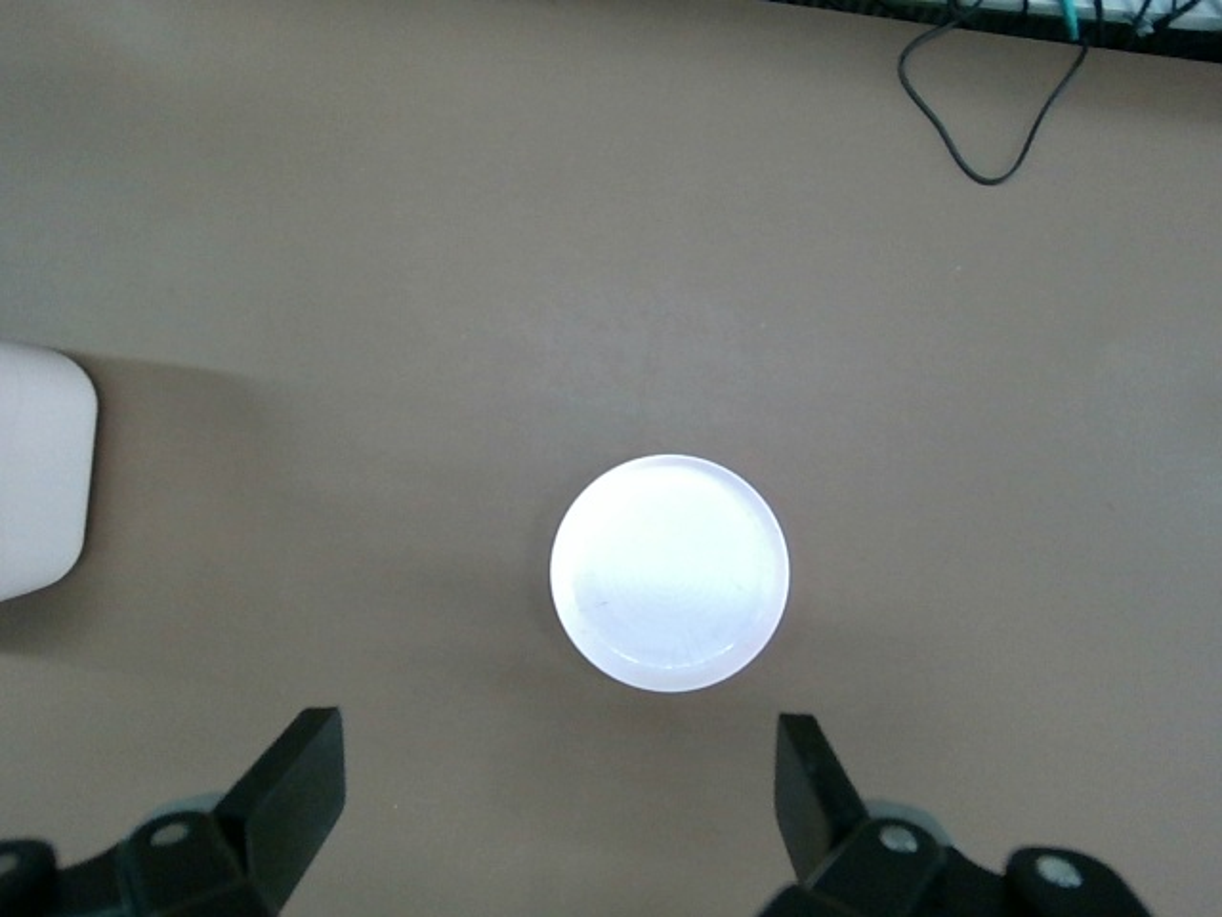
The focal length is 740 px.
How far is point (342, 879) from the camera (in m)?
0.602
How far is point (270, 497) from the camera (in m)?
0.604
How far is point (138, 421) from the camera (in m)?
0.609
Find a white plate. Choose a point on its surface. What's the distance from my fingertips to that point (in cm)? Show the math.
Where the fingertips would meet: pixel (567, 730), depth ≈ 16.4 cm
White plate: pixel (669, 554), depth ≈ 58.3 cm
Forward = object depth - fingertip depth = 58.3 - 16.4 = 41.9 cm
Right of the fingertips ≈ 5.3 cm
Down from the fingertips ≈ 1.4 cm
Straight-line distance = √(forward² + right² + down²) = √(41.9² + 5.3² + 1.4²) = 42.3 cm
